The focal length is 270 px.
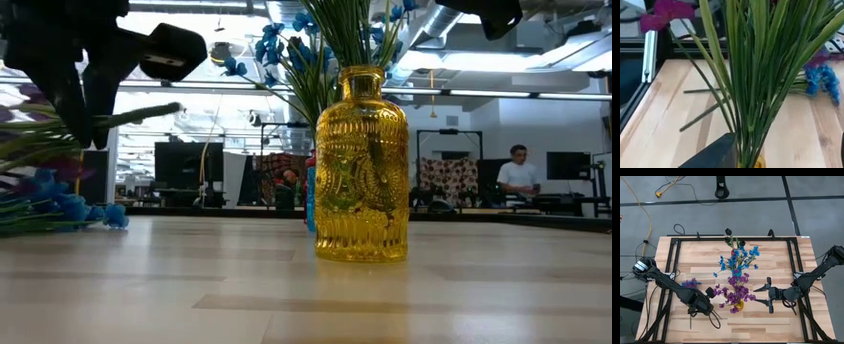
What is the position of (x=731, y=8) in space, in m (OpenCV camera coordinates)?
(0.000, -0.046, 0.171)

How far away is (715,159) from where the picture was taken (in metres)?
0.079

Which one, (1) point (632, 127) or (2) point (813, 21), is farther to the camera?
(1) point (632, 127)

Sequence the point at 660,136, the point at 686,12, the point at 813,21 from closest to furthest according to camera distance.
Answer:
the point at 813,21 → the point at 686,12 → the point at 660,136

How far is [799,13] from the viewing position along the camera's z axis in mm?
153

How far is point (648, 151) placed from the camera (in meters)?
0.419

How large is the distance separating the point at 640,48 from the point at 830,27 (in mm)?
614

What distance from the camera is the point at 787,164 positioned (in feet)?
1.236

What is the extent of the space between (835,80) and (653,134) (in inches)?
13.81

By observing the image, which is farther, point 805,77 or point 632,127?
point 805,77

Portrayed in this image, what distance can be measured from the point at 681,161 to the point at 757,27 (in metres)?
0.292

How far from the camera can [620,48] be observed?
71.2 centimetres

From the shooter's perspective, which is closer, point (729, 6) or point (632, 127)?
point (729, 6)

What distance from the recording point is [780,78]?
177mm

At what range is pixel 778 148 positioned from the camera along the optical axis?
1.332 feet

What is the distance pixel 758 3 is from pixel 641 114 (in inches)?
15.83

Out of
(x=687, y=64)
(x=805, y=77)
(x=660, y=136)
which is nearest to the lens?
(x=660, y=136)

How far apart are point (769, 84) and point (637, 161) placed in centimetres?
29.8

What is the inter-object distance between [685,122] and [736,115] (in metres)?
0.288

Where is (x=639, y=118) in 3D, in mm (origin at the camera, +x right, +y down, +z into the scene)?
(-160, 61, 493)

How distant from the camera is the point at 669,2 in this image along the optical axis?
0.172 meters

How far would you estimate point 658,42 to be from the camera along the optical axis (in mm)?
661

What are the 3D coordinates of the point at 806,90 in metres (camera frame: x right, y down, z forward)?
(0.149, 0.013, 0.522)
